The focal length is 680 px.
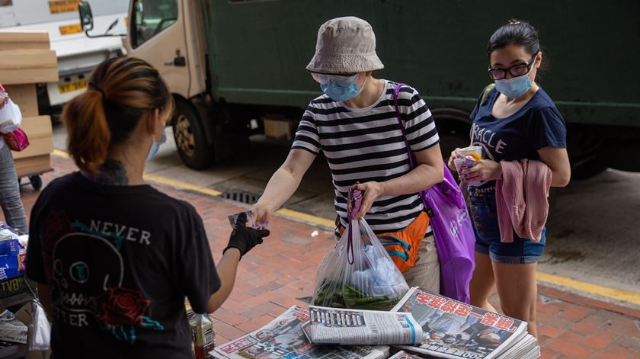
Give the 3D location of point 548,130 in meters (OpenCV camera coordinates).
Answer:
(0.93, -0.20, 2.76)

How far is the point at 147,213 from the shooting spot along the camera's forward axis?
5.60 ft

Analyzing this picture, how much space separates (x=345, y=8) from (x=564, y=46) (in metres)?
2.08

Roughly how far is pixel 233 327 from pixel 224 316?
7.2 inches

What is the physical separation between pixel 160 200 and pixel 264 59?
5640 mm

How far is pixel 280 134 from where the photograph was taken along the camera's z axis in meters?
7.78

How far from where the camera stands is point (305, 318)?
7.85 feet

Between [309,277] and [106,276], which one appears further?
[309,277]

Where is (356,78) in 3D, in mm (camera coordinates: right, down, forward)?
(138, -375, 2525)

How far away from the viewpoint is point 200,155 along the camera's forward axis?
8422mm

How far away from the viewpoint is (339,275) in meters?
2.53

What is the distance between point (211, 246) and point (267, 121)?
2.54 m

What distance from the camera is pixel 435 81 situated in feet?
19.0

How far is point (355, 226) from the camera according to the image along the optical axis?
8.32 ft

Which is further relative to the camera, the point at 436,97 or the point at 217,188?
the point at 217,188

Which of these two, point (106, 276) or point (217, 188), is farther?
point (217, 188)

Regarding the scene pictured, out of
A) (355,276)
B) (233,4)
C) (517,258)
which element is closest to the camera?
(355,276)

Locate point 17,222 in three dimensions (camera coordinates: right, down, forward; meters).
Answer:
(-2.32, 0.33, 5.21)

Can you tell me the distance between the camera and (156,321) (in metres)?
1.79

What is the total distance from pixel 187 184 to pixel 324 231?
2685 mm

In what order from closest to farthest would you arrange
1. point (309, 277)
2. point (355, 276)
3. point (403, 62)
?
point (355, 276), point (309, 277), point (403, 62)

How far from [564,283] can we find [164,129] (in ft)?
11.9

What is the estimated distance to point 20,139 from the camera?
4.95 meters
